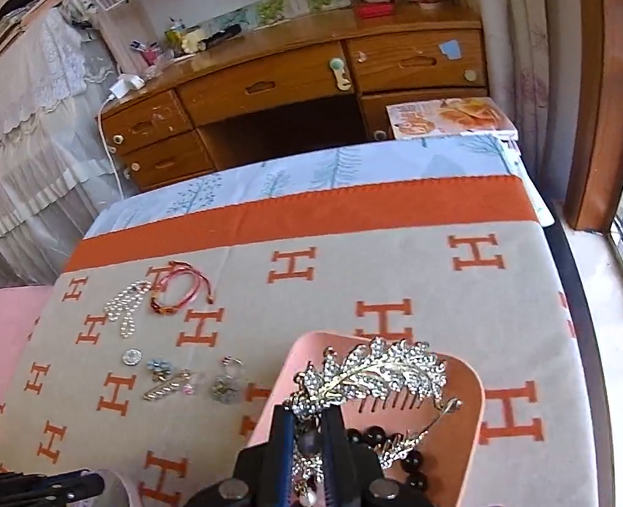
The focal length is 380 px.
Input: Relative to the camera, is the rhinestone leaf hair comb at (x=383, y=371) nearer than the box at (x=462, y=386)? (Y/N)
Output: Y
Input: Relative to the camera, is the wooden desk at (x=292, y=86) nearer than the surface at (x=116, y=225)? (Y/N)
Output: N
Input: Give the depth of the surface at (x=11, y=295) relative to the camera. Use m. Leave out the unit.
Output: 0.838
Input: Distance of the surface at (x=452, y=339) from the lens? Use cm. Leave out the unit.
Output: 26.3
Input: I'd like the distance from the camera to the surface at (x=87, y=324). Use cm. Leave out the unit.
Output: 40.9
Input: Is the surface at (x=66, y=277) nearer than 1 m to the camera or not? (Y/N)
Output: Y
